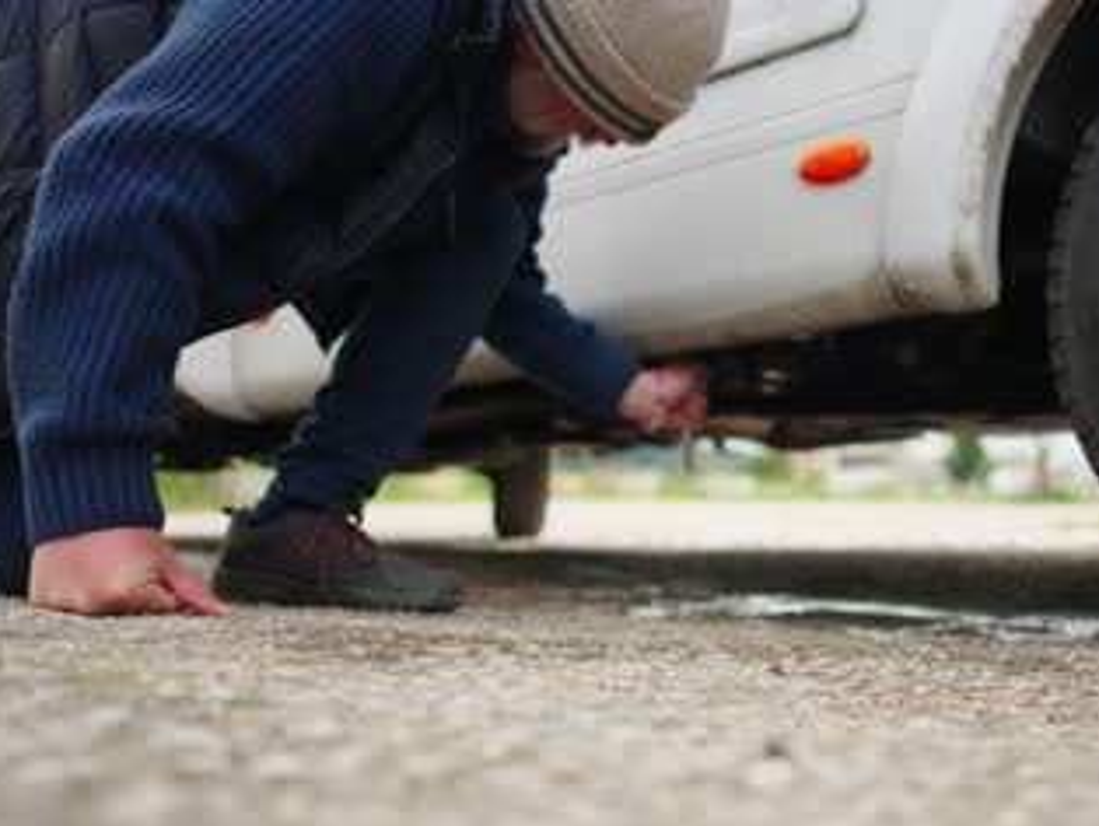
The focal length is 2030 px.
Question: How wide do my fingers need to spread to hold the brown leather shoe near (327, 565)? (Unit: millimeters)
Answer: Close to 108mm.

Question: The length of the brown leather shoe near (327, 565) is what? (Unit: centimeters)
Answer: Around 27.0cm, longest side.

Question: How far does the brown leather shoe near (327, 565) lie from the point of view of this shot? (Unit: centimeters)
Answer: Around 226.3cm.

